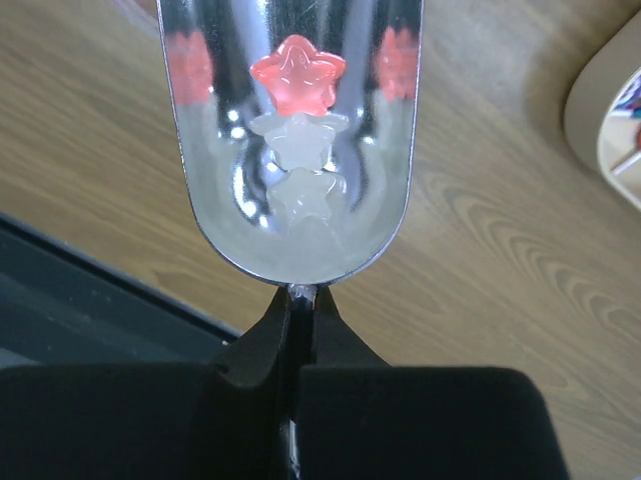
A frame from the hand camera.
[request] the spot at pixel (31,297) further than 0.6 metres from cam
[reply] No.
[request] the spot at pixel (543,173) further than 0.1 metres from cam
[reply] Yes.
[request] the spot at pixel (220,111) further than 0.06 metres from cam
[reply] Yes.
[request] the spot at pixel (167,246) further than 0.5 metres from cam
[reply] No.
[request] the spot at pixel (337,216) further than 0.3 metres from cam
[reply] No.
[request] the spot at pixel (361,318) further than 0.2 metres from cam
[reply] Yes.
